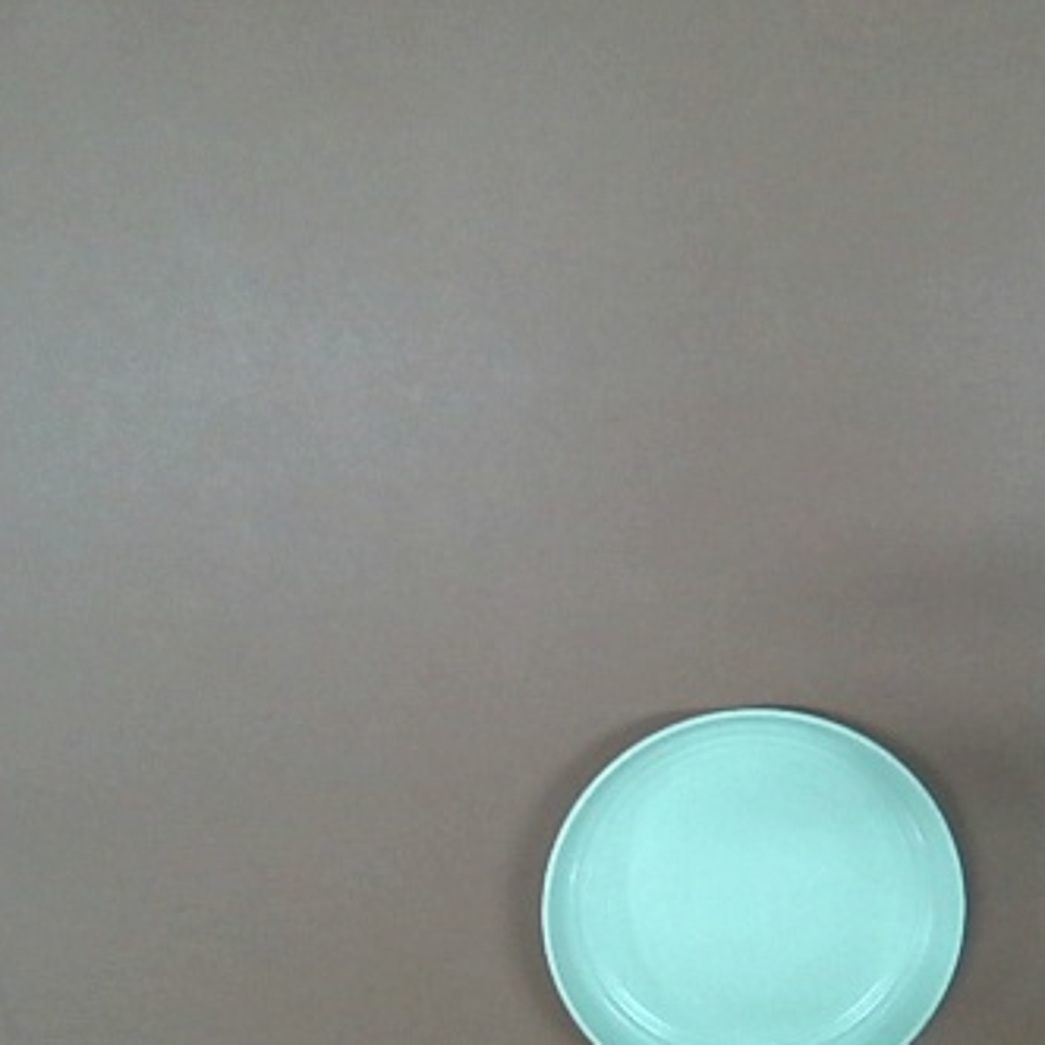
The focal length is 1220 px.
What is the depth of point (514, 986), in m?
0.602
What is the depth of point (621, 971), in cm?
59.6
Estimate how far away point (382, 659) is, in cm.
57.2
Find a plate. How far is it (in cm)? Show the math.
Pixel: (756, 876)
Edges: (546, 909), (964, 909)
Span in the image = 964 - 546 = 418 px
Real span ≈ 19.8 cm
Distance = focal length * real span / span in the image = 1220 * 19.8 / 418 = 57.8 cm
